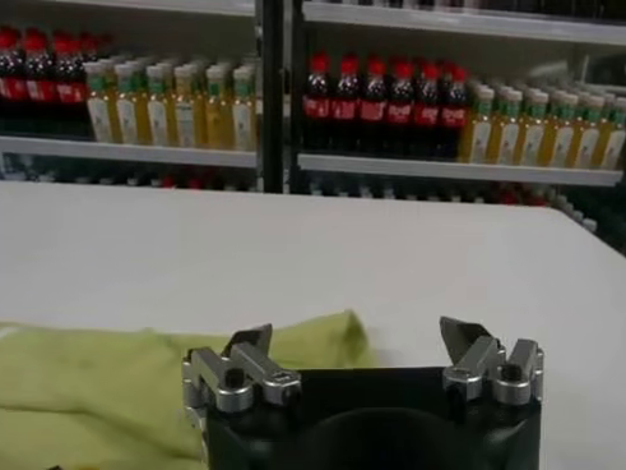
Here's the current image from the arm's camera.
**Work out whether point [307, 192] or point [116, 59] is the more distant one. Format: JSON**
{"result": "point [307, 192]"}

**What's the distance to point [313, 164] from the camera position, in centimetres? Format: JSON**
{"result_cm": 111.7}

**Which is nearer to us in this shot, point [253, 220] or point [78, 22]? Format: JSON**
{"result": "point [253, 220]"}

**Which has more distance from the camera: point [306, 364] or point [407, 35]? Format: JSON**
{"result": "point [407, 35]"}

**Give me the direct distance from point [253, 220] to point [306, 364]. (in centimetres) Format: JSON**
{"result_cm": 27.7}

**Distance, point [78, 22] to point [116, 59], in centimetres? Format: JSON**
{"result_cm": 29.2}

